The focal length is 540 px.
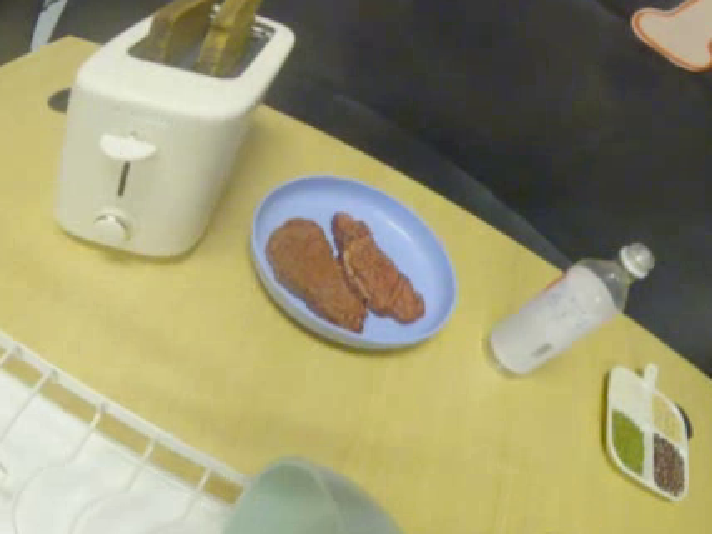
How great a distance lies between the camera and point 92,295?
1.266 ft

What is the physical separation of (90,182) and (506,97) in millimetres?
549

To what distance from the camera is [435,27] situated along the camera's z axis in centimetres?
67.1

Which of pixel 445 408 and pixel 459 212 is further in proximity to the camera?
pixel 459 212

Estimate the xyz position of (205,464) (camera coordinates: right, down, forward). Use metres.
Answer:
(-0.101, 0.140, 0.321)

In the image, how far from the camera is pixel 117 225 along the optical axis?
38.2 cm

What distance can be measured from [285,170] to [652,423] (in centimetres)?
53.2

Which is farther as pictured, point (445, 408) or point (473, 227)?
point (473, 227)

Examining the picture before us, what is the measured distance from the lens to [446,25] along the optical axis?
0.664m

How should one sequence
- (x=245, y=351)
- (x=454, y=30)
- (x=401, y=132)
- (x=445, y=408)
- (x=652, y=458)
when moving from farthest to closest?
1. (x=401, y=132)
2. (x=454, y=30)
3. (x=652, y=458)
4. (x=445, y=408)
5. (x=245, y=351)

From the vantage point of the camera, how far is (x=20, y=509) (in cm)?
25.0

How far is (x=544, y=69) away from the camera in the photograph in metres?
0.654

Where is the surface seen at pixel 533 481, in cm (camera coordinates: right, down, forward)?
(15.8, 21.5, 43.0)

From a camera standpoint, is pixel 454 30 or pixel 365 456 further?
pixel 454 30

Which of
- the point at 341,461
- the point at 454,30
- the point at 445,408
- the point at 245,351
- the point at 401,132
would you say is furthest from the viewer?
the point at 401,132

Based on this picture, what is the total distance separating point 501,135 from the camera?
74.1 centimetres

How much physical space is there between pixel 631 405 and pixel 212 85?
21.96 inches

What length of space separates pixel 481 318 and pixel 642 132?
0.388 m

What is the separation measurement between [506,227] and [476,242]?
0.202 metres

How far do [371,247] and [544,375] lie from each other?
235mm

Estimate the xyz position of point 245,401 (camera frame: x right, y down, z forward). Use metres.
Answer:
(-0.081, 0.107, 0.374)

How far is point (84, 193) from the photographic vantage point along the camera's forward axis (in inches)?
14.57

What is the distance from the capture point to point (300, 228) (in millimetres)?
507
